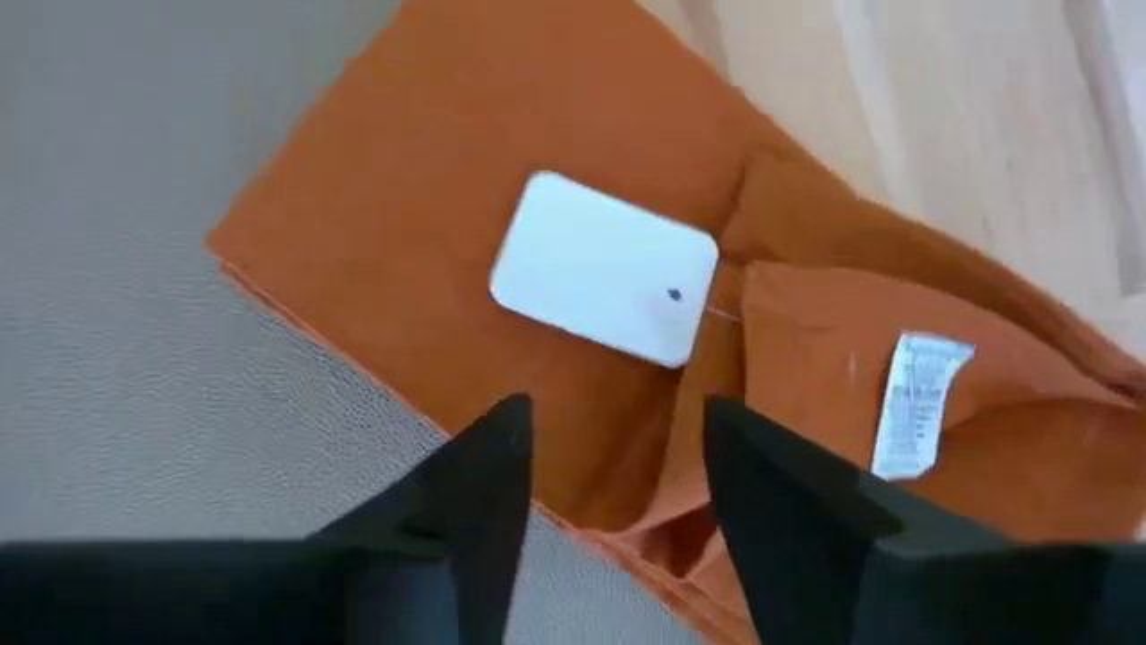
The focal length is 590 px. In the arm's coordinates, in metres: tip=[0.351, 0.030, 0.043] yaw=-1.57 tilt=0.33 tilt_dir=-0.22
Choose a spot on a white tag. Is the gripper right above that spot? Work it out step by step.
White tag: pixel (602, 269)
Going straight down, the gripper lands at: (601, 386)
Gap right in the image ≈ 0.000 m
Gap up in the image ≈ 0.029 m
Image right, in the arm's axes = (cos(yaw), sin(yaw)) = (cos(-1.57), sin(-1.57)) = (0.001, -1.000)
Image up, in the arm's axes = (-sin(yaw), cos(yaw)) = (1.000, 0.001)
Move = gap right × image right + gap up × image up = 0.000 × (0.001, -1.000) + 0.029 × (1.000, 0.001) = (0.029, 0.000) m
Target = tip + move = (0.351, 0.030) + (0.029, 0.000) = (0.380, 0.030) m
Length of the move = √(0.029² + 0.000²) = 0.029 m
Lined up (within 0.02 m)? 0.029 ≥ 0.02, so no
